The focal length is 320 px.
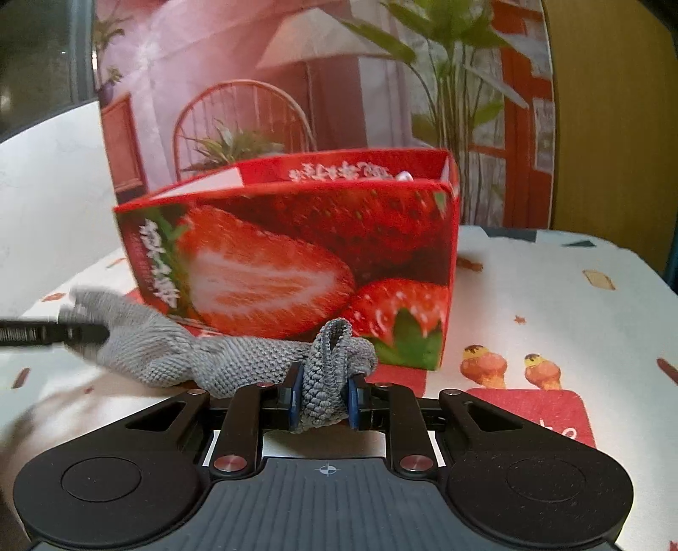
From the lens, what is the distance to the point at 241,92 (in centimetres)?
61.0

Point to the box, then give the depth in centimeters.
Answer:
(297,263), 20.9 centimeters

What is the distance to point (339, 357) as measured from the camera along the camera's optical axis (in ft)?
0.417

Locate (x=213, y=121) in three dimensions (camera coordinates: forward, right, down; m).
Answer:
(0.668, -0.282, -0.437)

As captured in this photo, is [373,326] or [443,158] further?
[443,158]

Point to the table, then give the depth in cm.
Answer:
[551,305], 26.4 cm

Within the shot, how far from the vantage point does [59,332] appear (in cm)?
19.3

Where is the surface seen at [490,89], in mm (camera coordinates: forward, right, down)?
(457, 317, -401)

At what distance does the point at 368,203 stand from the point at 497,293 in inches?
8.11

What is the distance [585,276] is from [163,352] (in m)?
0.456

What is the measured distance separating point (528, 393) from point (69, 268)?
140.8 centimetres

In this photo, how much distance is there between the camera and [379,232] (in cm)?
17.7

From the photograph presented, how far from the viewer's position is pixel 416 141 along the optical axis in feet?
1.865

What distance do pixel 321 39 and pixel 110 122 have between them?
0.739 meters

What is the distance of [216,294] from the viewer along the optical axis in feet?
0.839

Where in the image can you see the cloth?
[204, 360]

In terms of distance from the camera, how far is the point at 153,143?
0.746 metres

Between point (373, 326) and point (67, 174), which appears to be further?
point (67, 174)

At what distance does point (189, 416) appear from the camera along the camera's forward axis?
0.071 meters

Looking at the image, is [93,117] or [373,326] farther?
[93,117]
